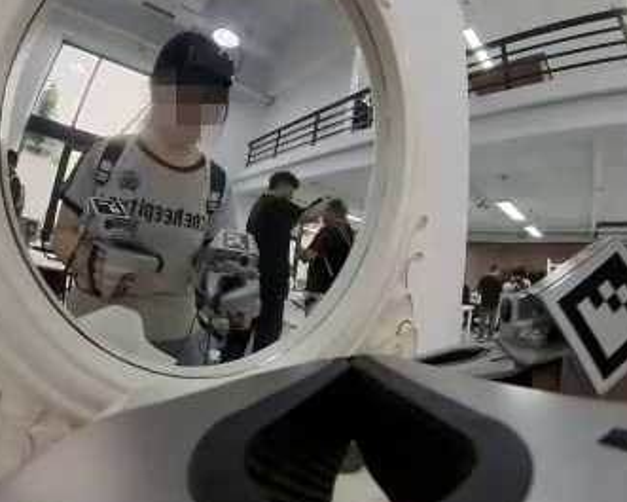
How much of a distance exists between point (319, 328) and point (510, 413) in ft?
0.947

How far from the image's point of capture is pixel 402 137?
0.391m

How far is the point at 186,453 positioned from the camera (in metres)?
0.057

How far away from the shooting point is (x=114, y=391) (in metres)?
0.186

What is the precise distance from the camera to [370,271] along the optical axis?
1.213 ft

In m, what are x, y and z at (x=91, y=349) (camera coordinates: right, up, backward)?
(-0.177, -0.082, -0.195)

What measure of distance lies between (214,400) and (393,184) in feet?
1.207

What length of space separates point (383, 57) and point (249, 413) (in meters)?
0.482

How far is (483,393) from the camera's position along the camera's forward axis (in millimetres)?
74

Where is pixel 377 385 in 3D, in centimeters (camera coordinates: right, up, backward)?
(2.2, -4.8, -9.5)

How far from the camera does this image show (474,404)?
0.069 m

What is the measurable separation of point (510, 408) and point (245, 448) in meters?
0.067

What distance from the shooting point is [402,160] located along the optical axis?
15.32 inches

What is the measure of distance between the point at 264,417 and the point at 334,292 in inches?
11.52

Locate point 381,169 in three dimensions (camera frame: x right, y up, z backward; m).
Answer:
(0.100, 0.119, -0.396)

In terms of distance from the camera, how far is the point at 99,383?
18.0cm

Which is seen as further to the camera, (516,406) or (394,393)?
(394,393)

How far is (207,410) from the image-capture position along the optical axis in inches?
2.99

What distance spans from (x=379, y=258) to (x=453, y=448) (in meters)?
0.321
